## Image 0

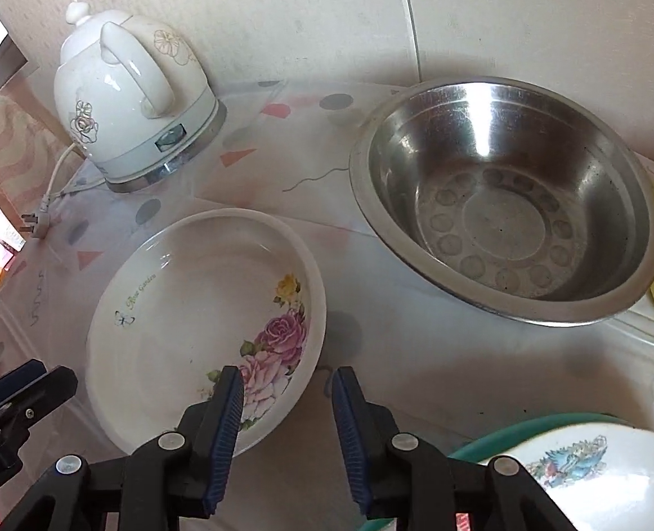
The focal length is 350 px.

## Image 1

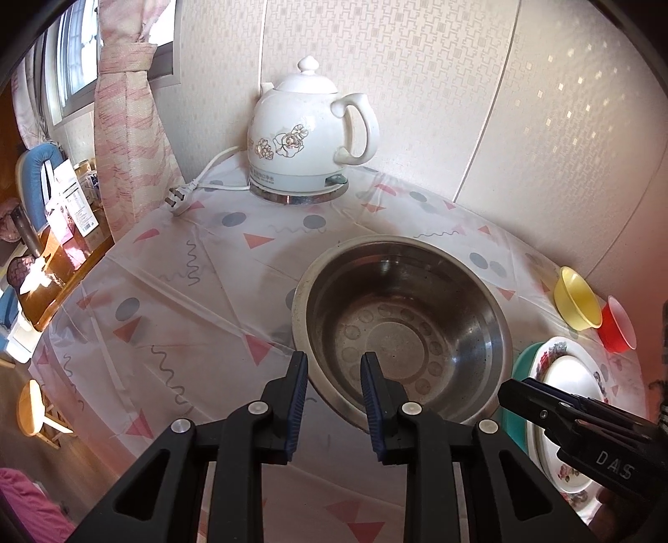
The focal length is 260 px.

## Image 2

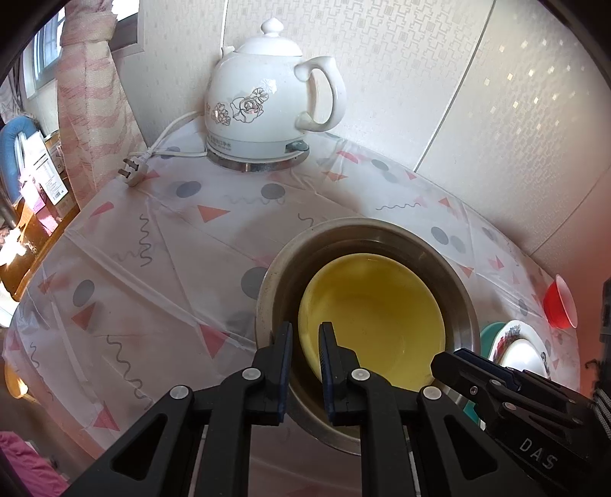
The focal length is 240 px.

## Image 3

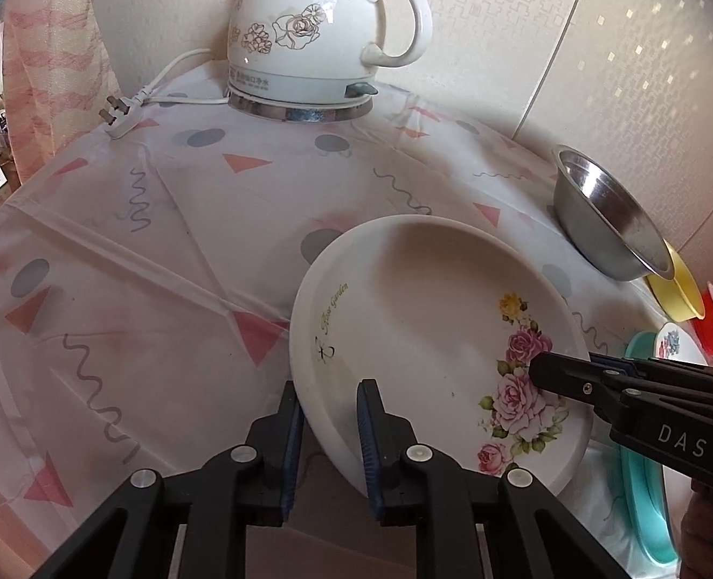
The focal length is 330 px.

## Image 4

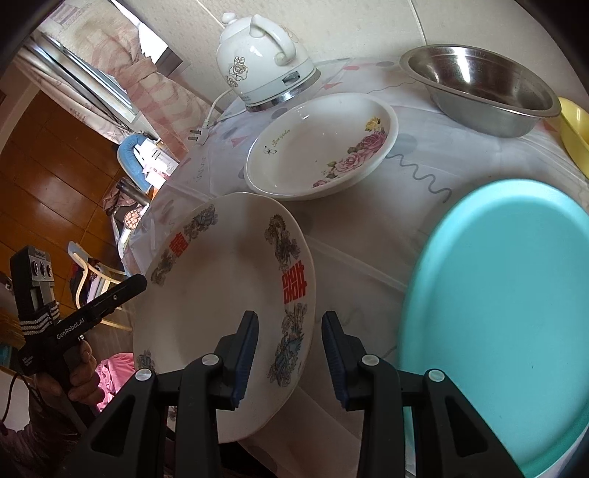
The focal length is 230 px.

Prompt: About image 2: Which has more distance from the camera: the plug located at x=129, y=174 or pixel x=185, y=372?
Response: Of pixel x=185, y=372 and the plug located at x=129, y=174, the camera is farther from the plug located at x=129, y=174.

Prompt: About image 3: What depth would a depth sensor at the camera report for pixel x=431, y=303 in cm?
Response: The z-distance from the camera to pixel x=431, y=303 is 16.8 centimetres.

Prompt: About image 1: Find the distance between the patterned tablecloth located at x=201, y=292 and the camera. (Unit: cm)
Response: The estimated depth of the patterned tablecloth located at x=201, y=292 from the camera is 22.3 centimetres.

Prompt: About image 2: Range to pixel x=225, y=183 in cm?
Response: Pixel x=225, y=183 lies at roughly 25.5 centimetres from the camera.

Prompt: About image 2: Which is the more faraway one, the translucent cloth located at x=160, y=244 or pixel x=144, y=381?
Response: Given the translucent cloth located at x=160, y=244 and pixel x=144, y=381, the farther one from the lens is the translucent cloth located at x=160, y=244.

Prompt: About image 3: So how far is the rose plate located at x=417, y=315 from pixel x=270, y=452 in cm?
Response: The distance of the rose plate located at x=417, y=315 from pixel x=270, y=452 is about 10.5 centimetres.

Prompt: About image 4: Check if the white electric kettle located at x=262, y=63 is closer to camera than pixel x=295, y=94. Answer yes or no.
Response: yes

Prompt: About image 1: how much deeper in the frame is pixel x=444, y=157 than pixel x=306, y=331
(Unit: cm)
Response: The camera's distance to pixel x=444, y=157 is greater than its distance to pixel x=306, y=331 by 19.9 centimetres.

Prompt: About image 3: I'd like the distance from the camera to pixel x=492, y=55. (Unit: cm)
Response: Pixel x=492, y=55 appears at a camera distance of 29.7 centimetres.

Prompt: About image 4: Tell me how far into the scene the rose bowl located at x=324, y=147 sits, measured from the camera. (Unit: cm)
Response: In camera coordinates, the rose bowl located at x=324, y=147 has a depth of 20.6 centimetres.

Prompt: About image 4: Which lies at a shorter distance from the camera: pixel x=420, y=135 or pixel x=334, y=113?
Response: Of pixel x=420, y=135 and pixel x=334, y=113, the lower depth value goes to pixel x=420, y=135.

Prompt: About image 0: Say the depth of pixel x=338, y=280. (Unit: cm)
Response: Relative to the camera, pixel x=338, y=280 sits at a depth of 19.3 centimetres.

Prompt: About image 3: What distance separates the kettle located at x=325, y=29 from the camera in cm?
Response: The estimated depth of the kettle located at x=325, y=29 from the camera is 20.0 centimetres.

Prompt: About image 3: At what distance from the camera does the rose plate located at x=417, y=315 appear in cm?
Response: The distance between the lens and the rose plate located at x=417, y=315 is 16.2 centimetres.

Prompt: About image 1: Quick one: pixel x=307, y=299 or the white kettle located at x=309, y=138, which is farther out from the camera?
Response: Between the white kettle located at x=309, y=138 and pixel x=307, y=299, the one lying at greater depth is the white kettle located at x=309, y=138.

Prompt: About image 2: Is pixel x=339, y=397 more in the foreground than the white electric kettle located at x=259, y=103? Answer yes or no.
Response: yes

